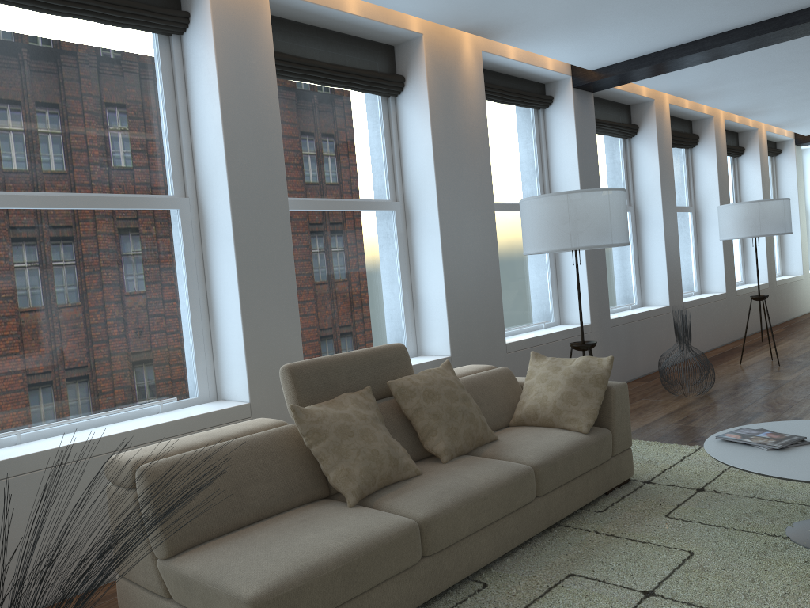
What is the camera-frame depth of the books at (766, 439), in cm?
318.2
